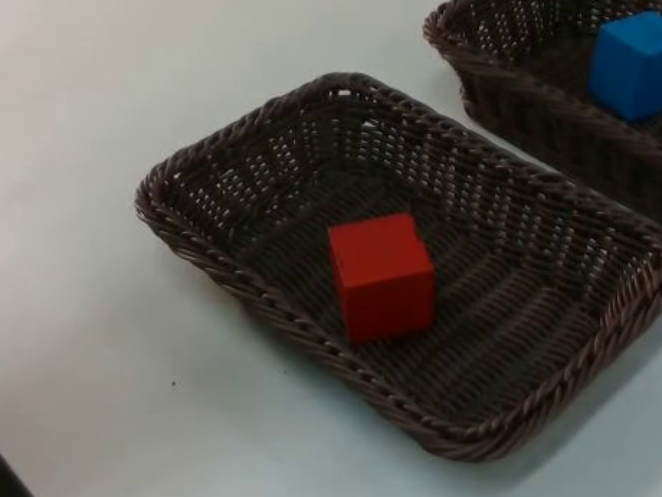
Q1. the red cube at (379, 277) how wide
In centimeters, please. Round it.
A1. 5 centimeters

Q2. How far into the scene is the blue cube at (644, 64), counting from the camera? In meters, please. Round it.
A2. 0.60 meters

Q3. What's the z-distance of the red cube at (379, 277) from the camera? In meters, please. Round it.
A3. 0.47 meters

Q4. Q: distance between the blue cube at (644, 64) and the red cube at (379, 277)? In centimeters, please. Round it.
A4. 27 centimeters

